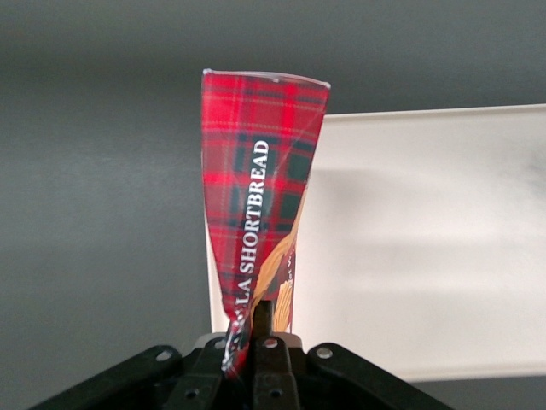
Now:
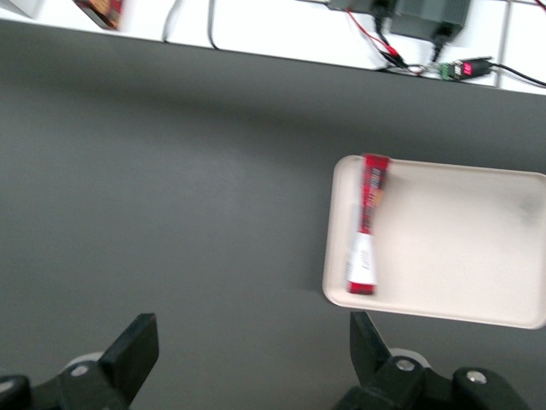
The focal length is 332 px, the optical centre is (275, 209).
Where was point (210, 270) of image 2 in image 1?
[18, 356]
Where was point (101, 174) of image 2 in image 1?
out of view
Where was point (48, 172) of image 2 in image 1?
out of view
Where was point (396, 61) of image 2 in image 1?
out of view
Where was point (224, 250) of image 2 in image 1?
[38, 318]
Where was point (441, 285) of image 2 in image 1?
[413, 320]
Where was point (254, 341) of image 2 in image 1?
out of view
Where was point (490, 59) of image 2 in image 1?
out of view
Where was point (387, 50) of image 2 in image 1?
out of view
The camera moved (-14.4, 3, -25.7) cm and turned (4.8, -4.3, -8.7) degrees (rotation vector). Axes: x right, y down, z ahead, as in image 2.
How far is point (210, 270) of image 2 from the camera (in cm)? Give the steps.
In image 1: (18, 356)
Lens distortion: small
Without the rotation = (18, 356) rotated by (-4.8, 4.3, 8.7) degrees = (27, 342)
Disparity in x = 27 − 210 = -183 px
Pixels from centre = 27 − 275 = -248 px
Depth = (focal length × move right − pixels from centre × move ahead) / disparity = (332 × (-14.4) − (-248) × (-25.7)) / (-183) = (-4780.8 − 6373.6) / (-183) = -11154.4 / (-183) = 61.0 cm
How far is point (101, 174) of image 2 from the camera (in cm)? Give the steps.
In image 1: out of view, so can't triangulate
Estimated depth ≈ 63.2 cm
